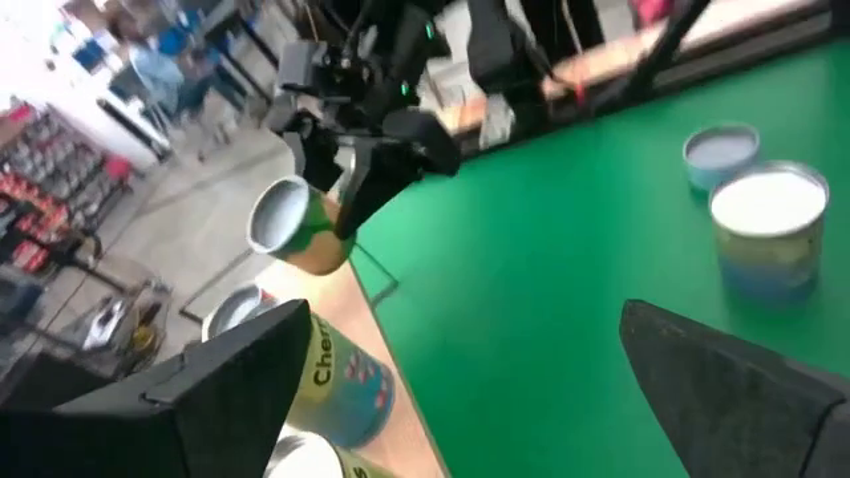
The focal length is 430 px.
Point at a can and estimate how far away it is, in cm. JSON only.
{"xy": [768, 203], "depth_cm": 30.4}
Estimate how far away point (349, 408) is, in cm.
26.6
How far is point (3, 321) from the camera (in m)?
2.698
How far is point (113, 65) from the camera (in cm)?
478.9
